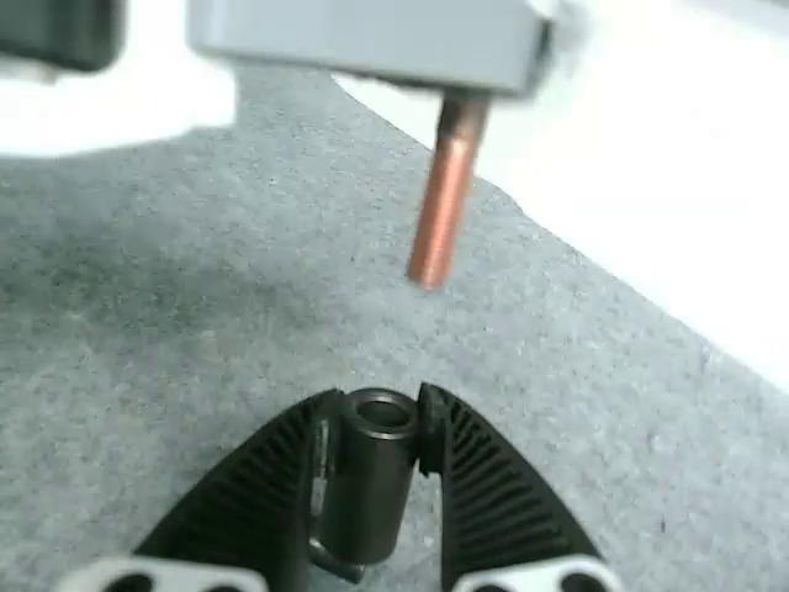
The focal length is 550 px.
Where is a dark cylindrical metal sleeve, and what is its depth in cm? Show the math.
Location: (374, 422)
Edge pixels: (357, 562), (379, 390)
Apparent size = sqrt((379 - 357)**2 + (562 - 390)**2) = 173 px
Physical size ~ 3.9 cm
Distance from the camera = focal length * physical size / apparent size = 550 * 3.9 / 173 = 12.4 cm
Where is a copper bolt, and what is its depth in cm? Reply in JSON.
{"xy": [464, 111], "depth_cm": 10.1}
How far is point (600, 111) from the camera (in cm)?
45.5
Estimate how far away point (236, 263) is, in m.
0.332
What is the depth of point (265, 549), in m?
0.081
